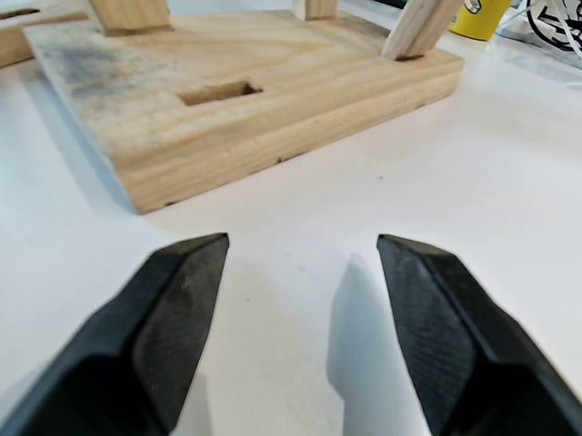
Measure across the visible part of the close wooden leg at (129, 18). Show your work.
Real size ≈ 4.4 cm
Edges: (92, 18), (168, 18)
Apparent size = 168 - 92 = 76 px
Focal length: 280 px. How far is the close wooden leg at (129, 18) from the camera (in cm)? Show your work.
Distance = focal length × real size / apparent size = 280 × 4.4 / 76 = 16.2 cm
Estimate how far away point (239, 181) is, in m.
0.134
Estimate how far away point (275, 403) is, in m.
0.076
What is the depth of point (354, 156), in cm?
15.7
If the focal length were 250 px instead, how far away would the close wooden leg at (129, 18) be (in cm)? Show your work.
Distance = focal length × real size / apparent size = 250 × 4.4 / 76 = 14.5 cm
